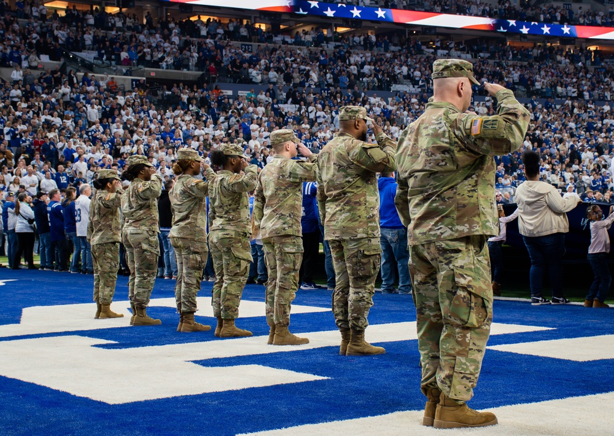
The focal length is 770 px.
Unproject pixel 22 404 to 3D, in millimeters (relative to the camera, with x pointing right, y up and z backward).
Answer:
(-1809, -1189, -4883)

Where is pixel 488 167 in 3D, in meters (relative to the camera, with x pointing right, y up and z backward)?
(0.98, 0.27, -4.15)

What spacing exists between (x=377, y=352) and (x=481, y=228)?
272 centimetres

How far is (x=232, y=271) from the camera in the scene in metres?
7.43

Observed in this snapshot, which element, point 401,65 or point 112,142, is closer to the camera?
point 112,142

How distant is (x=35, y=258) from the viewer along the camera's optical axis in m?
22.2

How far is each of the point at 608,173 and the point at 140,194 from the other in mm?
24070

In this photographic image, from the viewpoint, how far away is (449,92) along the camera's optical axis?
4.21 metres

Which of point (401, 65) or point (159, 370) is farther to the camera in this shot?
point (401, 65)

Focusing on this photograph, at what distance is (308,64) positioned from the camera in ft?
129

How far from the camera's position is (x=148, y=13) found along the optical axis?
39.0 metres

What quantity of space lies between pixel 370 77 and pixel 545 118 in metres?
9.16

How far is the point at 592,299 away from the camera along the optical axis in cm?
956

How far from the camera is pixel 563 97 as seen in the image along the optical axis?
43594mm

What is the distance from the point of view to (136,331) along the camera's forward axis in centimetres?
827

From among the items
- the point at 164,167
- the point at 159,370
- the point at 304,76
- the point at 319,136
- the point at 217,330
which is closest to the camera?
the point at 159,370

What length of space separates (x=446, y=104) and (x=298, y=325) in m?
4.61

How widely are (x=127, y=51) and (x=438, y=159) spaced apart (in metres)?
32.3

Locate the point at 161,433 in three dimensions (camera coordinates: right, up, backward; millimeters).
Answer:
(-784, -1160, -4129)

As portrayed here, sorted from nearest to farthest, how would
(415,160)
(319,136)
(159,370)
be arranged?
(415,160) < (159,370) < (319,136)

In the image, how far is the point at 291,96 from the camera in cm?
3444

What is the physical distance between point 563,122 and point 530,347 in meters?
33.5
